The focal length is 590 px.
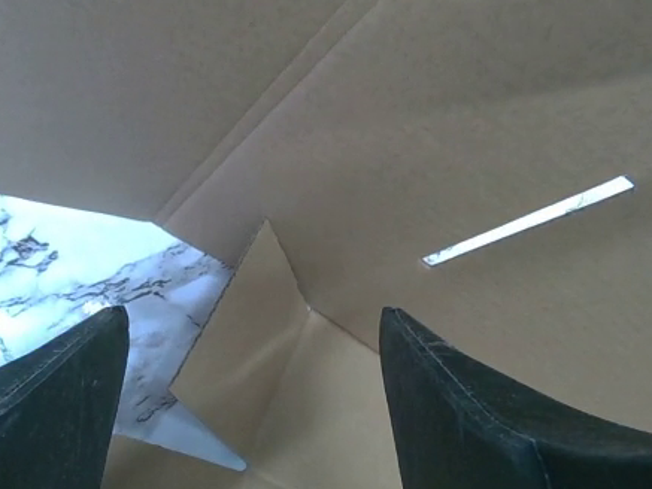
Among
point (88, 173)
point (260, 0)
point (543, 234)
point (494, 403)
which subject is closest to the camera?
point (494, 403)

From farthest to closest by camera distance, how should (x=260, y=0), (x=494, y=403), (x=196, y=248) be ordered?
(x=196, y=248)
(x=260, y=0)
(x=494, y=403)

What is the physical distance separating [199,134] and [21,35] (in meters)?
0.046

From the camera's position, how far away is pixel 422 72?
0.376ft

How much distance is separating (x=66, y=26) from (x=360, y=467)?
0.167 m

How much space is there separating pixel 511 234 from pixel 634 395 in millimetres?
79

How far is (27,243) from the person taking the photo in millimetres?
168

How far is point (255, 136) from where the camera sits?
143 millimetres

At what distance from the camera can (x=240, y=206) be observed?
0.170 m

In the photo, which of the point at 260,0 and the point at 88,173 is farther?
the point at 88,173

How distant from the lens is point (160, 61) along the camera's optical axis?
0.405 ft

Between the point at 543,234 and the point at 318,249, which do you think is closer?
the point at 543,234

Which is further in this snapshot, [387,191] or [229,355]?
[229,355]

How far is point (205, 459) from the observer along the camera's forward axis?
0.589 ft

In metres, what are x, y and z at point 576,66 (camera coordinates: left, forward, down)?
(-0.043, 0.104, -0.031)

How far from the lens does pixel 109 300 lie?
17.6 centimetres

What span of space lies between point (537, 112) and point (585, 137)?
1.0cm

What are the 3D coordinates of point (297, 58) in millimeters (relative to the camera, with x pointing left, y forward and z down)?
(6, 120, -38)

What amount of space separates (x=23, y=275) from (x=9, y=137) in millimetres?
42

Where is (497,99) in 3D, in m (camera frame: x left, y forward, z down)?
(-0.032, 0.114, -0.028)

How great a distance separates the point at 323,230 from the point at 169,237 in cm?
5.7

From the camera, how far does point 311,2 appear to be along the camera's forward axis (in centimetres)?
10.7

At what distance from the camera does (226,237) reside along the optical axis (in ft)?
0.611
